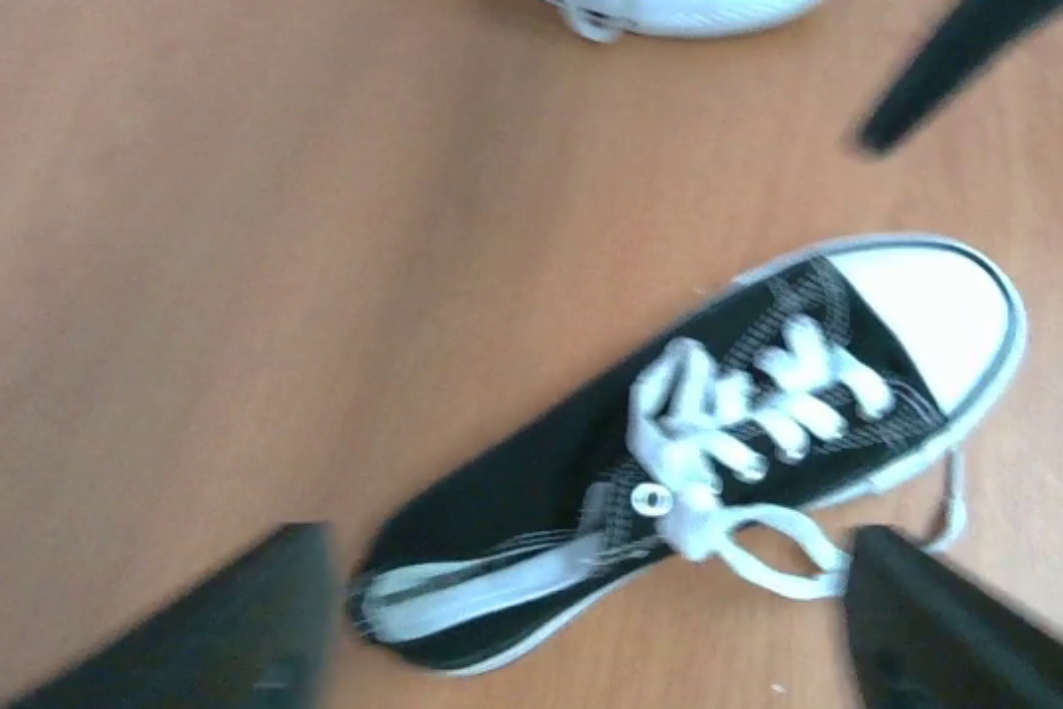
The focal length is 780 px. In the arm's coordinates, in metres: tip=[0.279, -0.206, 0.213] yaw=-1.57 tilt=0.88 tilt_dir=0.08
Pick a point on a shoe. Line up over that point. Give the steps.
Shoe: pixel (840, 370)
Spot straight below the gripper: (637, 628)
Error right in the image ≈ 0.071 m
Error up in the image ≈ 0.078 m
Image right, in the arm's axes = (cos(yaw), sin(yaw)) = (cos(-1.57), sin(-1.57)) = (0.001, -1.000)
Image up, in the arm's axes = (-sin(yaw), cos(yaw)) = (1.000, 0.001)
Move = error right × image right + error up × image up = 0.071 × (0.001, -1.000) + 0.078 × (1.000, 0.001) = (0.078, -0.071) m
New position = tip + move = (0.279, -0.206) + (0.078, -0.071) = (0.357, -0.277) m
Distance to move = √(0.078² + (-0.071)²) = 0.105 m
Already lined up (within 0.02 m)? 0.105 ≥ 0.02, so no
